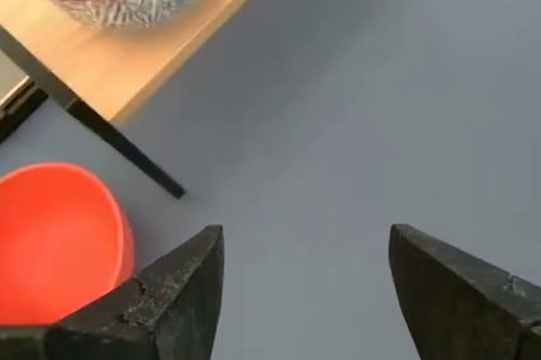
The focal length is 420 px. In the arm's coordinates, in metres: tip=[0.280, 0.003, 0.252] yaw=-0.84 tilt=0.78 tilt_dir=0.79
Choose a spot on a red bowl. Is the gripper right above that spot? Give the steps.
Red bowl: at (35, 245)
Where the gripper would land: (300, 325)
Error right in the image ≈ -0.242 m
Error up in the image ≈ 0.069 m
Image right, in the arm's axes = (cos(yaw), sin(yaw)) = (cos(-0.84), sin(-0.84)) = (0.667, -0.745)
Image up, in the arm's axes = (-sin(yaw), cos(yaw)) = (0.745, 0.667)
Move = error right × image right + error up × image up = -0.242 × (0.667, -0.745) + 0.069 × (0.745, 0.667) = (-0.110, 0.226) m
Goal = tip + move = (0.280, 0.003) + (-0.110, 0.226) = (0.170, 0.229) m
Distance to move = √((-0.110)² + 0.226²) = 0.251 m
Lined up (within 0.02 m)? 0.251 ≥ 0.02, so no
